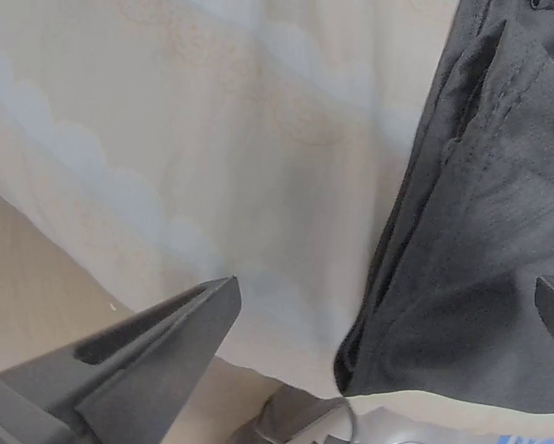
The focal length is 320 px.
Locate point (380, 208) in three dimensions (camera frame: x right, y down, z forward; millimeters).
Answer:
(35, -4, 108)

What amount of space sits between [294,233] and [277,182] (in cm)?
1.8

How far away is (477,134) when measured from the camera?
3.75 inches

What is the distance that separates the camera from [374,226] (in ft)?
0.354

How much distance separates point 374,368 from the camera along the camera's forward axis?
0.116 meters

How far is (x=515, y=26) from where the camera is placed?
3.35 inches

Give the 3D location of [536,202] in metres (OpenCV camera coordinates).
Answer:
(0.095, -0.002, 0.096)

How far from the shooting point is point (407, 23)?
10.4cm

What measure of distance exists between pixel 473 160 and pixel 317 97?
0.060 metres

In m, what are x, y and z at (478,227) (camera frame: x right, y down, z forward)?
(0.070, 0.005, 0.102)

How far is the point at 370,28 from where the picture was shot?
0.343 feet

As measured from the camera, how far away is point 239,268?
0.370 feet

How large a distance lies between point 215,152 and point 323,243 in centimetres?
4.7

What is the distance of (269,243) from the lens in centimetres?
11.1

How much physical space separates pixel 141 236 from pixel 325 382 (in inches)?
3.25

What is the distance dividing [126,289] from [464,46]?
6.37 inches

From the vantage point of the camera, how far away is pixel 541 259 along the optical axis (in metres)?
0.100

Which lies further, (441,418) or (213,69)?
(441,418)

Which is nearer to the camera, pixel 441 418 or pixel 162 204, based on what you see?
pixel 162 204

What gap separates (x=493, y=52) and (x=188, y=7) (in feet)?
0.404

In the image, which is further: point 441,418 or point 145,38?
point 441,418
